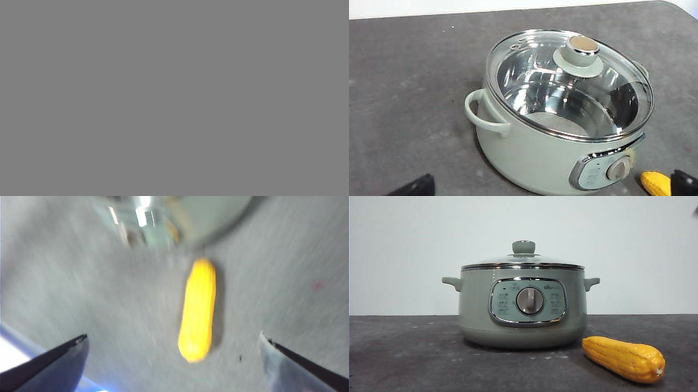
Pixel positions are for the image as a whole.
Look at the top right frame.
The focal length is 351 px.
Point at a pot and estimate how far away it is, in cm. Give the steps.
Position in the image: (531, 152)
Edge pixels: (483, 83), (635, 145)
Apparent size = √((635 − 483)² + (145 − 83)²) = 164 px
Actual size ≈ 20.9 cm
Depth = focal length × actual size ÷ apparent size = 351 × 20.9 ÷ 164 = 44.7 cm
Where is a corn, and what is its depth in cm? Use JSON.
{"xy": [657, 188], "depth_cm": 52.7}
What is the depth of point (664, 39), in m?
0.939
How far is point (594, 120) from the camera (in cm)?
58.5
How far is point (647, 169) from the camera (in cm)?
58.4
